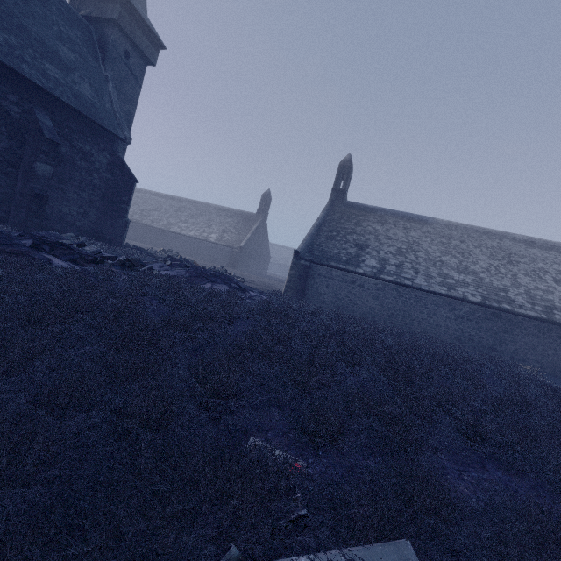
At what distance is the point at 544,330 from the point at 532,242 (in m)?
8.95

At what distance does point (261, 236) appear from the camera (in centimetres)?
4441

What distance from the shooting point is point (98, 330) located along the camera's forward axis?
385 centimetres

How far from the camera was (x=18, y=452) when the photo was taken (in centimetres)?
177

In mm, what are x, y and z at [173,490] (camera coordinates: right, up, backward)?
(-615, -1212, -1619)

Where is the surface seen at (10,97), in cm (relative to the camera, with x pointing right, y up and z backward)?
(-1158, 785, -1205)

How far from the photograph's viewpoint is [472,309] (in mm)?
16797

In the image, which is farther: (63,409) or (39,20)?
(39,20)

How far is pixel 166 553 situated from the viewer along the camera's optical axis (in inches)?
52.6

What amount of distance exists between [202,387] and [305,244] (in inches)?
686

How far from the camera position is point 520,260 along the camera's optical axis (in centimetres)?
1956

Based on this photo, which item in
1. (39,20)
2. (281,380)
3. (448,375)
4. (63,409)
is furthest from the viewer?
(39,20)

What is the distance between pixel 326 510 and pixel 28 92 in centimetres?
1864

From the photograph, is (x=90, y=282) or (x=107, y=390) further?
(x=90, y=282)

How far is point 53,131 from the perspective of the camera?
13305mm

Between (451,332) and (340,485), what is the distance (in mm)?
17962

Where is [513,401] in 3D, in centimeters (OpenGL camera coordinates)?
(467, -242, -563)

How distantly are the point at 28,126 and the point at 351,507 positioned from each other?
1843 centimetres

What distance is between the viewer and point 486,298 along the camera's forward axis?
662 inches

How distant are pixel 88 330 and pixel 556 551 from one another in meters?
5.21

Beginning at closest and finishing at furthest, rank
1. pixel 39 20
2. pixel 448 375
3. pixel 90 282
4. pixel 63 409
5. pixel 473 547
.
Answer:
pixel 473 547 → pixel 63 409 → pixel 90 282 → pixel 448 375 → pixel 39 20

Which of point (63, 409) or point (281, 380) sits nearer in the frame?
point (63, 409)

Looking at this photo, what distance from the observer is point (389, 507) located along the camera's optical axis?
2150 mm
